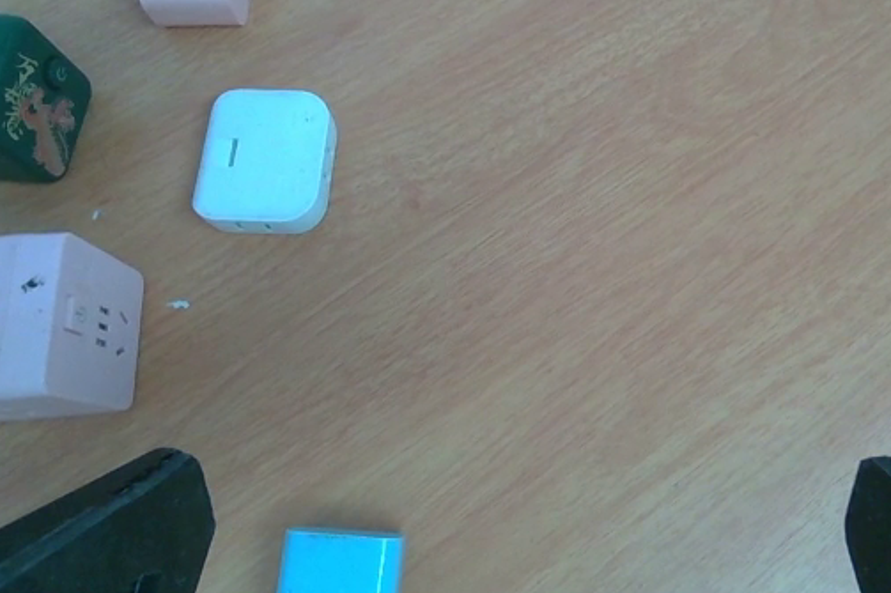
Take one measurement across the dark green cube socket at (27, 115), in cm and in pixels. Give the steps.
True size ≈ 6.7 cm
Edges: (27, 22), (27, 181)
Size in the image = 181 - 22 = 159 px
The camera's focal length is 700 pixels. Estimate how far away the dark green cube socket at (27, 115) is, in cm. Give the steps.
Depth = focal length · true size / size in the image = 700 · 6.7 / 159 = 29.5 cm
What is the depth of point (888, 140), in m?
0.331
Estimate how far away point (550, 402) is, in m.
0.288
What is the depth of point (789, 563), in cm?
26.9
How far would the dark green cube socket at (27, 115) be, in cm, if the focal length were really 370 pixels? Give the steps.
Depth = focal length · true size / size in the image = 370 · 6.7 / 159 = 15.6 cm
